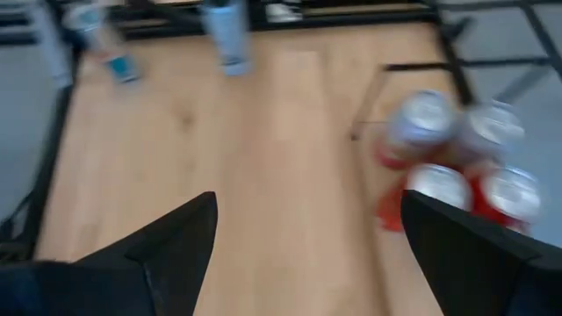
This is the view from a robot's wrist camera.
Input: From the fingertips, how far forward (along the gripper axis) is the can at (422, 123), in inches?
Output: 8
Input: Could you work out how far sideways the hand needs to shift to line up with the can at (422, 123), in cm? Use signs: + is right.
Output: 15
